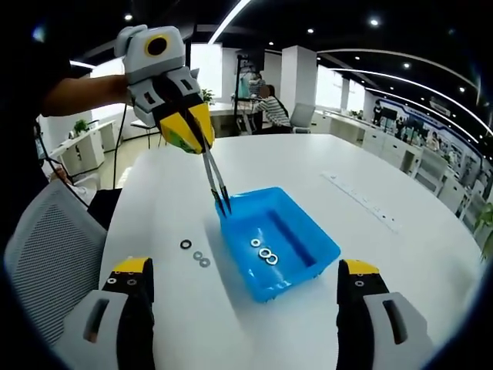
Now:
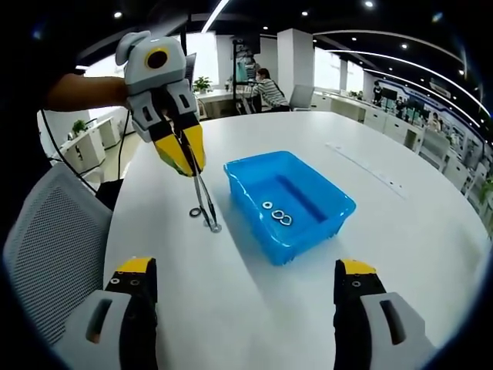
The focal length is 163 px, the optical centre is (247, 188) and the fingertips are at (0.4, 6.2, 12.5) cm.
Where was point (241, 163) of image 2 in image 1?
[232, 200]
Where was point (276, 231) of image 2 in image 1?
[261, 270]
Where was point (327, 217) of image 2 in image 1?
[312, 260]
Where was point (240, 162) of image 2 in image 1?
[232, 198]
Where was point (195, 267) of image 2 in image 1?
[183, 299]
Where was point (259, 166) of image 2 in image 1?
[250, 202]
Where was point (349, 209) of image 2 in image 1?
[334, 254]
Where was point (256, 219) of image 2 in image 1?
[242, 262]
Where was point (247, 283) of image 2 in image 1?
[231, 317]
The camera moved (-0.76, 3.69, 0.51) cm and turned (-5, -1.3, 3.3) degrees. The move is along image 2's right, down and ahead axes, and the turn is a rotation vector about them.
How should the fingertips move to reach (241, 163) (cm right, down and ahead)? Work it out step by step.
Same point in image 1: (232, 200)
Lens distortion: small
Without the rotation = (232, 200) rotated by (5, 1.3, -3.3) degrees = (236, 186)
Shift in y = 186 - 163 = 23 px
Pixels from centre = 186 - 188 = -2 px
Depth = (focal length × move down - pixels from centre × move ahead) / shift = (163 × 3.69 - (-2) × 0.51) / 23 = (601.47 - (-1.02)) / 23 = 602.49 / 23 = 26.2 cm
Right of the camera = (x - centre x) × depth / focal length = (241 - 247) × 26.2 / 163 = -1.0 cm
Down from the camera = (y - centre y) × depth / focal length = (163 - 188) × 26.2 / 163 = -4.0 cm
Offset = (right, down, depth) - fingertips = (-1.0, -4.0, 26.2) - (0.4, 6.2, 12.5) = (-1.4, -10.2, 13.7) cm
Between the fingers? no
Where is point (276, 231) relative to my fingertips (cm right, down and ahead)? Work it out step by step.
Same point in image 1: (261, 270)
Lens distortion: too large to triangulate
Depth ≈ 20.8 cm
Right of the camera ≈ 3.8 cm
Down from the camera ≈ 5.7 cm
Offset = (right, down, depth) - fingertips = (3.8, 5.7, 20.8) - (0.4, 6.2, 12.5) = (3.4, -0.5, 8.3) cm
Between the fingers? no
